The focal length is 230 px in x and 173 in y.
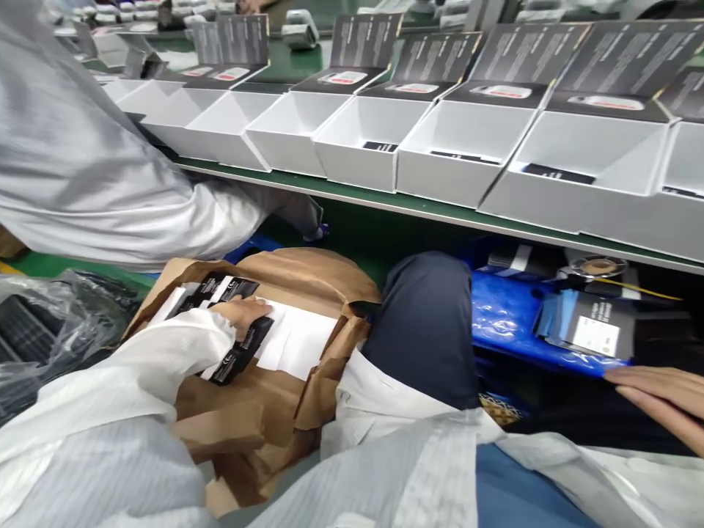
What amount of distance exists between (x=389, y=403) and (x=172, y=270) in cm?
47.1

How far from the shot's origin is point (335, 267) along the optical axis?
0.529 metres

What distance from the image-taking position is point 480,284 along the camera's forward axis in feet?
1.495

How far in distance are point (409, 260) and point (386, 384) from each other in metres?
0.243

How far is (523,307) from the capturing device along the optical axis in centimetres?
42.5

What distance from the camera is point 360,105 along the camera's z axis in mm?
323

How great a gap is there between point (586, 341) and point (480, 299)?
0.506 feet

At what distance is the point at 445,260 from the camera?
0.350 metres

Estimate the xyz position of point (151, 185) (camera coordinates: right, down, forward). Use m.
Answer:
(-0.346, -0.180, 0.390)

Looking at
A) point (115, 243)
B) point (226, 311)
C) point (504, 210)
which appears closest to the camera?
point (504, 210)

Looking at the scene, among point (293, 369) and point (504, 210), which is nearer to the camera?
point (504, 210)

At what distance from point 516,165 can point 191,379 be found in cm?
76.6

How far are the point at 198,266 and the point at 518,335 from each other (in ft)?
2.184

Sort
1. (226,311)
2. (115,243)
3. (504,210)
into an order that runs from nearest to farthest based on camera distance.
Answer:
(504,210) → (226,311) → (115,243)

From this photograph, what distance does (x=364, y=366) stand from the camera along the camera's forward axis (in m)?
0.368

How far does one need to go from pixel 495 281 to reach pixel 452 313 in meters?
0.202

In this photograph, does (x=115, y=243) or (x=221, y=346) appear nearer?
(x=221, y=346)

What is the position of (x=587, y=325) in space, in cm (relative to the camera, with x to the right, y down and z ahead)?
(35.3, 12.2, 34.2)

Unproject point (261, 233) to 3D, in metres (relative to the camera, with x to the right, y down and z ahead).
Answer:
(-0.404, -0.182, 1.016)

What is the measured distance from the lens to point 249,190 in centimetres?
60.9

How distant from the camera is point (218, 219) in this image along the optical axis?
0.531 m

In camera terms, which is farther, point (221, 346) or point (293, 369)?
point (293, 369)

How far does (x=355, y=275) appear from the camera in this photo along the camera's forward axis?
1.833ft
